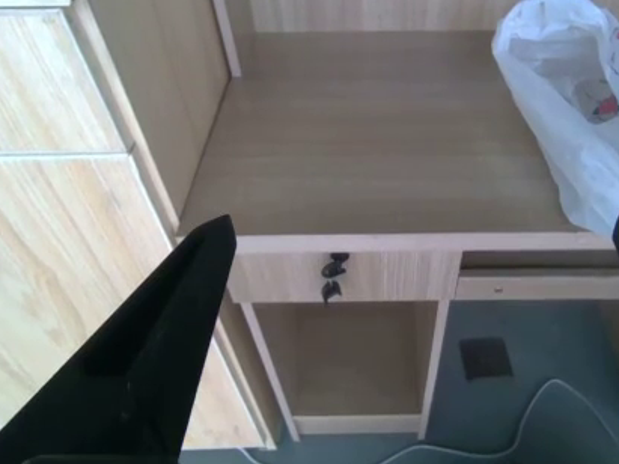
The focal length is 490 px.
pixel (612, 311) z-depth - 1026 mm
how much farther pixel (500, 161) is than pixel (128, 378) - 470 mm
camera-to-pixel (74, 418) distance - 78 mm
further back: pixel (112, 53) or pixel (298, 428) - Pixel (298, 428)
